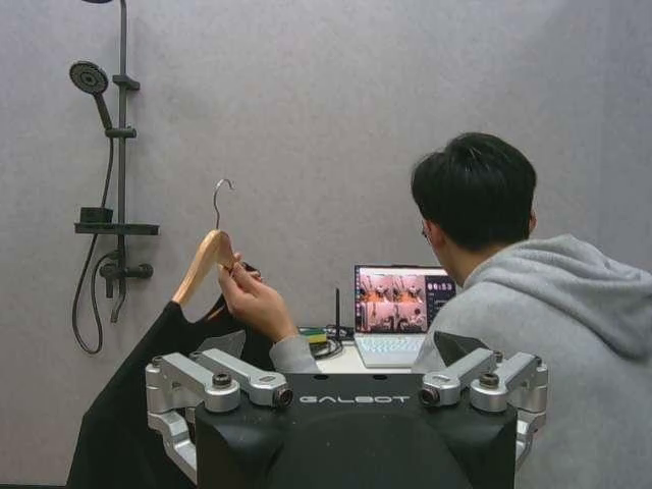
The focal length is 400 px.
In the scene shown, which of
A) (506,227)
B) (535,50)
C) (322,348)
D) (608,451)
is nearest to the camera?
(608,451)

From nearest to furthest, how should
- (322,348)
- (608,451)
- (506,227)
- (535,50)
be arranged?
(608,451)
(506,227)
(322,348)
(535,50)

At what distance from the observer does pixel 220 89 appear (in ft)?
5.10

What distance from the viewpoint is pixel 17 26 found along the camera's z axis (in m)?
1.56

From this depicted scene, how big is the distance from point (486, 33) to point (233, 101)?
3.301 ft

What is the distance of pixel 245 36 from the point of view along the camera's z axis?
1.54 metres

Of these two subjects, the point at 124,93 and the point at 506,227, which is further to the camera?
the point at 124,93

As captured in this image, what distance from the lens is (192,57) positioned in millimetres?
1553

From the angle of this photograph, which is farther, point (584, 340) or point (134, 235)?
point (134, 235)

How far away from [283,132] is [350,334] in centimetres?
80.7

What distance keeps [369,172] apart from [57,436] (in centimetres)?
165.8

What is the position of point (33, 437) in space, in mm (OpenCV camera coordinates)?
(-1183, 785, 1623)

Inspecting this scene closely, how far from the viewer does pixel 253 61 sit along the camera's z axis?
5.076 ft

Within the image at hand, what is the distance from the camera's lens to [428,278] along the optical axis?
4.535ft

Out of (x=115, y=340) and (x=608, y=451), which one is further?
(x=115, y=340)

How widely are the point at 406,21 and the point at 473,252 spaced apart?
1.25m

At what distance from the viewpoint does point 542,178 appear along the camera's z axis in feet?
4.98

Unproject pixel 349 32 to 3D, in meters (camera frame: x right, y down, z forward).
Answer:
(0.110, -0.829, 1.532)

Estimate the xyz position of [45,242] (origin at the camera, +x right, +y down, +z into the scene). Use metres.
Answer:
(-1.111, -0.015, 1.594)

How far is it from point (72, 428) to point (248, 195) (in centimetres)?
118.2

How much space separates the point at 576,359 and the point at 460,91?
1323 mm

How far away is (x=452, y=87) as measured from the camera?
1528 millimetres

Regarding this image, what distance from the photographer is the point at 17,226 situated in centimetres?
159.4
